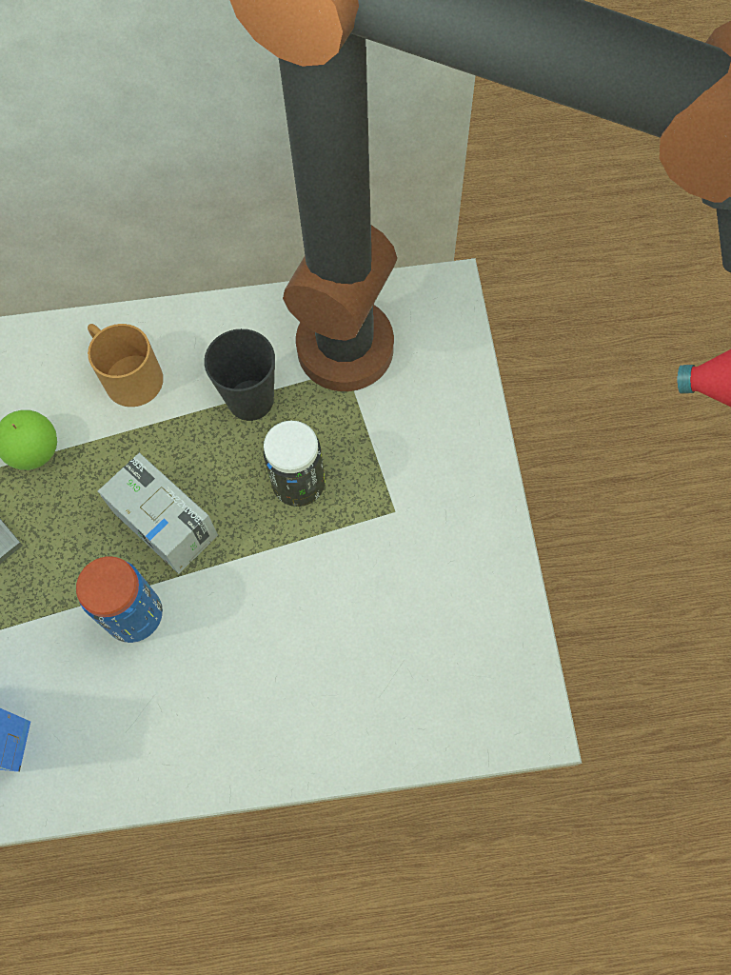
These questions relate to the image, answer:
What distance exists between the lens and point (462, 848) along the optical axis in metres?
1.90

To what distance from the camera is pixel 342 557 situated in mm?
1222

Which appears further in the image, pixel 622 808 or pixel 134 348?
pixel 622 808

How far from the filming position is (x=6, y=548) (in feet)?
4.03

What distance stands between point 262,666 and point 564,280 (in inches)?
60.92

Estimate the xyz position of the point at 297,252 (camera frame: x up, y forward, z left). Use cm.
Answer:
(38.3, 157.4, 11.1)

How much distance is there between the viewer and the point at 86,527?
124.2 cm

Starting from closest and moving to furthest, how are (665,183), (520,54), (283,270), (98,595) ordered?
(520,54) → (98,595) → (283,270) → (665,183)

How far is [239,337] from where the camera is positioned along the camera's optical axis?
4.038 ft

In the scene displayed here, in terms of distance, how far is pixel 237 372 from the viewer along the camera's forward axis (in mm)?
1291

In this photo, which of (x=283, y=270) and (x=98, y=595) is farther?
(x=283, y=270)

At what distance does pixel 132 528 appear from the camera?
121.4 centimetres

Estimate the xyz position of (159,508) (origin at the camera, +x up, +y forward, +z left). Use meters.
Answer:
(-0.026, 1.169, 0.250)

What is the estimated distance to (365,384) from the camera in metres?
1.30

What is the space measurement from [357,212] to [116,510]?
0.47m

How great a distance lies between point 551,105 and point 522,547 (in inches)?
70.39

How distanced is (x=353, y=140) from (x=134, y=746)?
0.72 metres

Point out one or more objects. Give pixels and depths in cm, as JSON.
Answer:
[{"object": "cup", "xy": [243, 369], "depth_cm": 129.0}]
